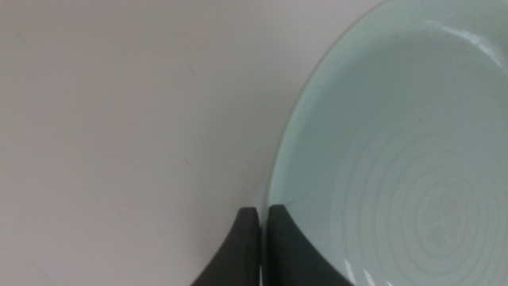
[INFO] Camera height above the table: 25 cm
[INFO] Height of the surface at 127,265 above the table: 0 cm
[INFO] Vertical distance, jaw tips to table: 14 cm
